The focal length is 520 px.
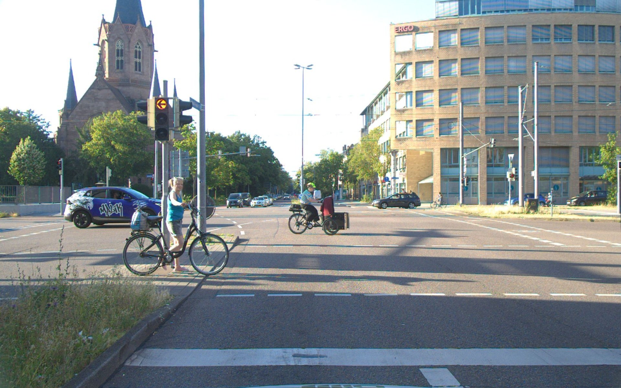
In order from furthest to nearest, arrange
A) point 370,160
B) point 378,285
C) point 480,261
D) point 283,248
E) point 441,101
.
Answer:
point 370,160 > point 441,101 > point 283,248 > point 480,261 > point 378,285

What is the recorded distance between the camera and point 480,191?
64317 mm

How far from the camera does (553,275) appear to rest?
9.28 metres

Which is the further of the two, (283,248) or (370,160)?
(370,160)

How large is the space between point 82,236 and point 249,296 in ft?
40.9

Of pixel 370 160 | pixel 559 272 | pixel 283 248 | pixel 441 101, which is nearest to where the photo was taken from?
pixel 559 272

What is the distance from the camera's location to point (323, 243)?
14136mm

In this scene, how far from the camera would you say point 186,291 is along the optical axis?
772cm

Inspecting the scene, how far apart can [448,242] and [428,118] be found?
176 ft

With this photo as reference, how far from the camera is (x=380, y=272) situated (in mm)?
9494

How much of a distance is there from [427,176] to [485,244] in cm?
6435

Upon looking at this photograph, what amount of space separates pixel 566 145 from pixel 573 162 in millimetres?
2146

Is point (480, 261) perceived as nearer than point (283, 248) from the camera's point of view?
Yes

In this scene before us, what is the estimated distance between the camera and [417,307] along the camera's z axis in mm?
6869

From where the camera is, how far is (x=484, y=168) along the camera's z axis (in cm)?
6421

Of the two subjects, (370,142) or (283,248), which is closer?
(283,248)

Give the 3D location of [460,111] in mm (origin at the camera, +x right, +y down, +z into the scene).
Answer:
(16747, -8842, 60590)

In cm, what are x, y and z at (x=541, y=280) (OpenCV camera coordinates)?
(377, 142, 871)

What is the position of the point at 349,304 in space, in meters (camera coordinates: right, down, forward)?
(0.45, 1.45, 6.96)

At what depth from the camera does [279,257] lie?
11.4m

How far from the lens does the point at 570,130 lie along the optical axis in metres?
63.6

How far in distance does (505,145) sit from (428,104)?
10.6 meters

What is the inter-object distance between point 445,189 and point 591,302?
6024 centimetres
